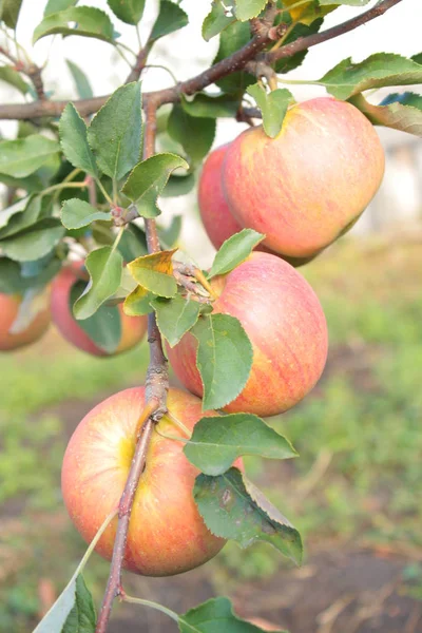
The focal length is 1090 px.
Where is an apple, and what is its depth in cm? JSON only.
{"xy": [156, 488], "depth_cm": 47.9}
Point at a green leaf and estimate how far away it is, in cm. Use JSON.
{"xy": [234, 441], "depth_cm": 45.4}
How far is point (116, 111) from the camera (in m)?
0.508
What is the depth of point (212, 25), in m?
0.527
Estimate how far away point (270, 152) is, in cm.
52.3
